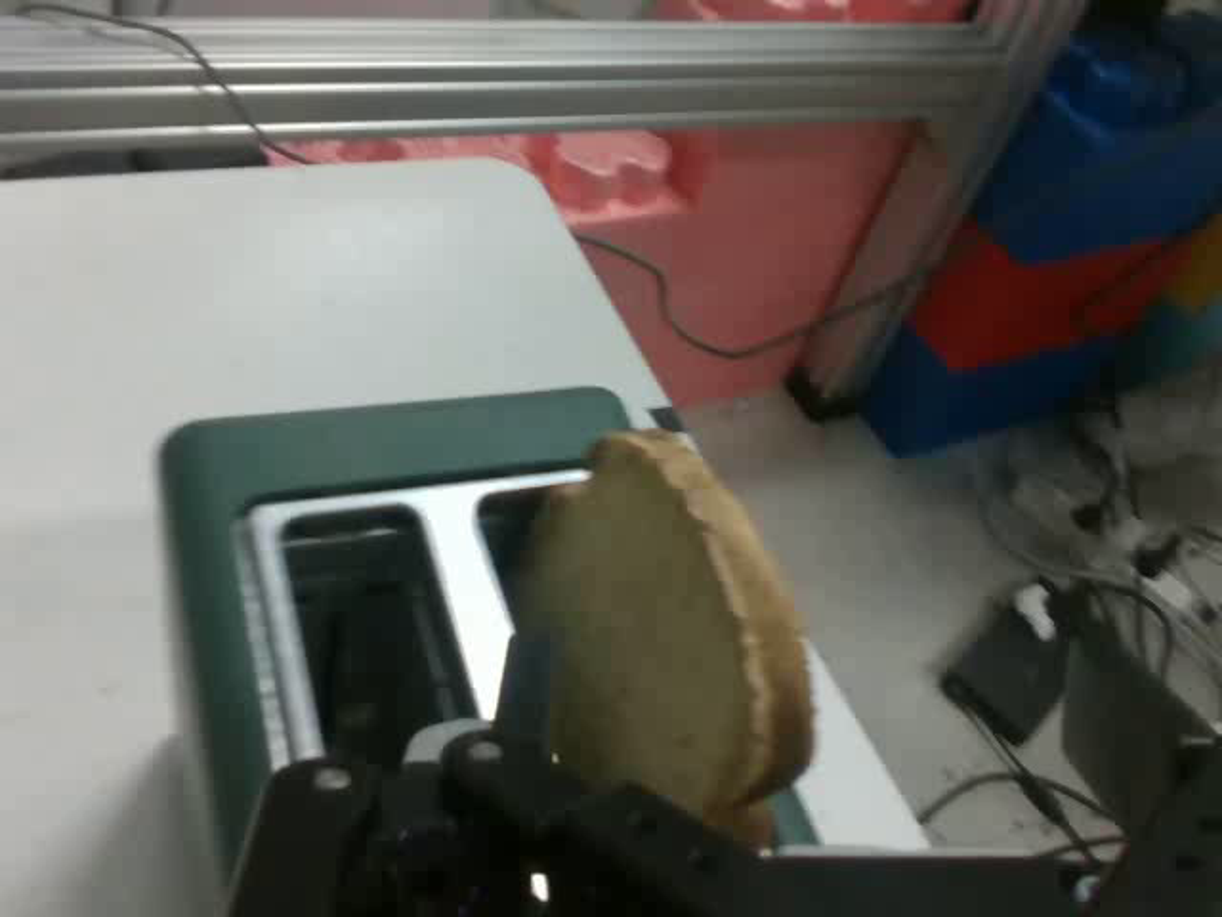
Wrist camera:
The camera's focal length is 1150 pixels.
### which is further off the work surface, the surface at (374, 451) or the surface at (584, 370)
The surface at (374, 451).

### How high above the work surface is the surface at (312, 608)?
4.7in.

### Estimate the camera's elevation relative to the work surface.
15.1in.

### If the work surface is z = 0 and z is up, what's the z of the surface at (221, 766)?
6.0in.

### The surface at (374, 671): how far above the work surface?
3.5in.

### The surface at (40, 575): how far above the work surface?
0.0in.

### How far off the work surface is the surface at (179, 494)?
6.0in.

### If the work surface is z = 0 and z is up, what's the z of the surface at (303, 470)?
6.3in.

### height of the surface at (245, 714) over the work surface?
6.1in.

